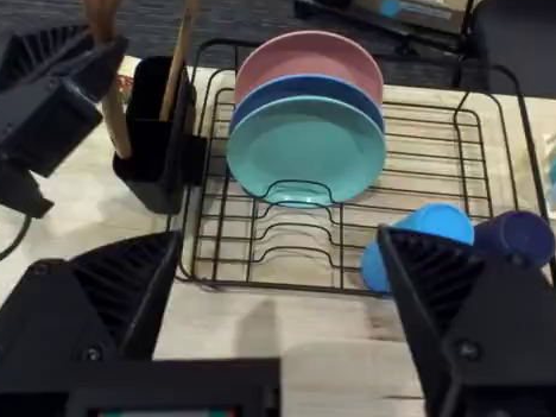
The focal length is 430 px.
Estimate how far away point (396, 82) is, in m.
1.702
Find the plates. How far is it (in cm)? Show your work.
Pixel: (304, 113)
Edge pixels: (227, 151), (385, 151)
Size in pixels = 385 - 227 = 158 px
True size ~ 17.3 cm
Distance from the camera = focal length * true size / size in pixels = 430 * 17.3 / 158 = 47.1 cm
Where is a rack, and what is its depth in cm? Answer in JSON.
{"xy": [482, 145], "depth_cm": 59.2}
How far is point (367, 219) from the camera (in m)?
0.551
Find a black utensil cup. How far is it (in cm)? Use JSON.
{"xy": [156, 150], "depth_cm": 50.5}
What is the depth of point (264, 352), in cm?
48.3
